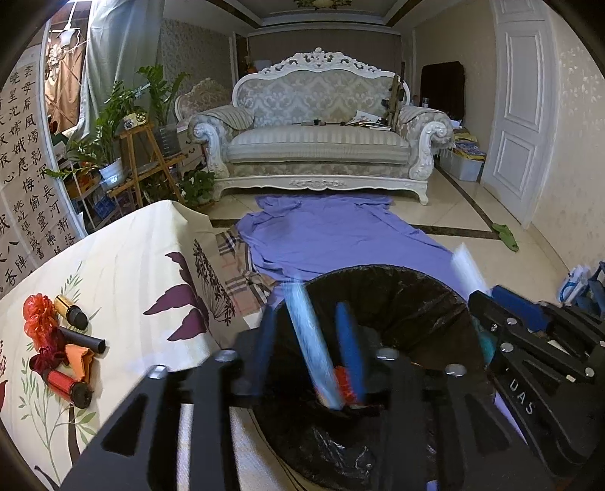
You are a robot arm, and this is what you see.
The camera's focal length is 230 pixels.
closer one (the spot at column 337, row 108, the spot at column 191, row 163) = spot at column 337, row 108
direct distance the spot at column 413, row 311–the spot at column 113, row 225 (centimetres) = 51
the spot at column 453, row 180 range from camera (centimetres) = 199
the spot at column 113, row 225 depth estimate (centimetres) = 30
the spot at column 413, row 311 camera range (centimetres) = 30
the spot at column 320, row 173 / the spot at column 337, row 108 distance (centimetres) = 76
